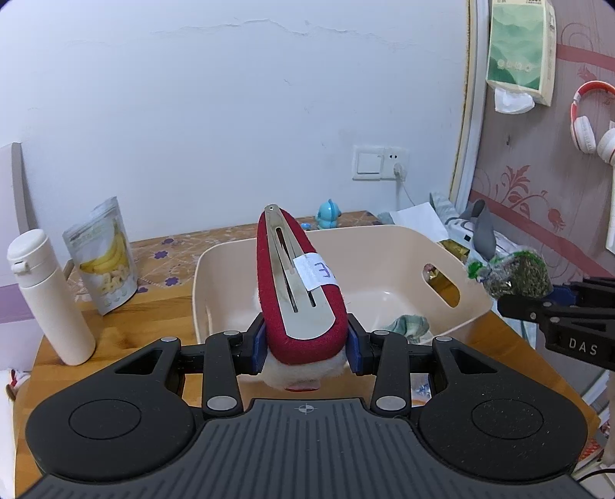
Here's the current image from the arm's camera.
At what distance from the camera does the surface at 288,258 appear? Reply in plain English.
Depth: 14.7 cm.

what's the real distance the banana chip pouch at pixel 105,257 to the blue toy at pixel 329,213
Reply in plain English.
They're about 44.2 cm apart.

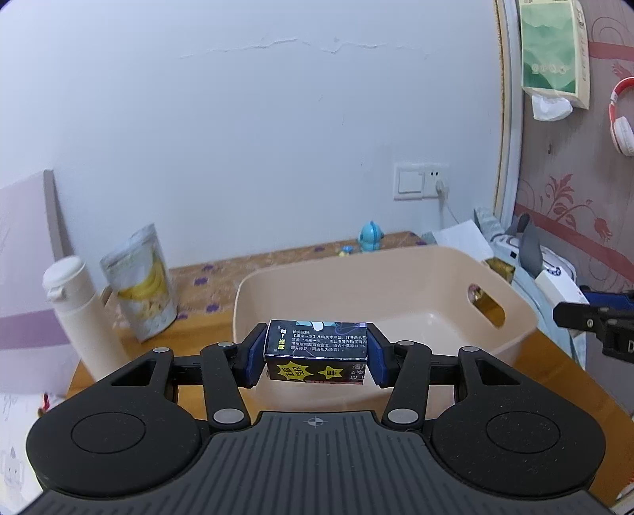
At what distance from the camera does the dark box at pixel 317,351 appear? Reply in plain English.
Depth: 12.7 cm.

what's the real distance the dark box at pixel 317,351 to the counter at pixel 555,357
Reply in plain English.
They're about 41.7 cm apart.

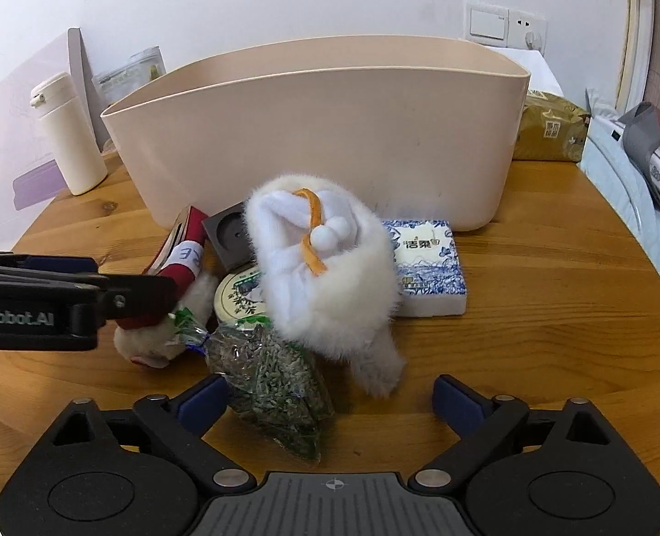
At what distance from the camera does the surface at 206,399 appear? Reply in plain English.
Depth: 10.4 cm.

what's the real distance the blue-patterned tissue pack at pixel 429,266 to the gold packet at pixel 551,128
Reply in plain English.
They're about 24.7 cm apart.

